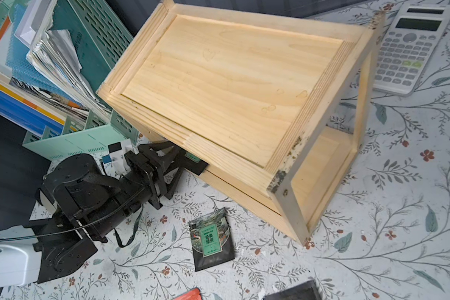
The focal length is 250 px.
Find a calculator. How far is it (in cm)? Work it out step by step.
Position in the image: (410, 47)
Edge pixels: (384, 91), (428, 4)
Size in pixels = sqrt((428 - 384)**2 + (91 - 4)**2) = 97 px
Physical size ~ 17.4 cm
Depth = focal length * physical size / size in pixels = 250 * 17.4 / 97 = 44.8 cm
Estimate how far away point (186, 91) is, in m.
0.319
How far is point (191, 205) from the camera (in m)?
0.513
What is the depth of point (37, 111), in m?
0.642
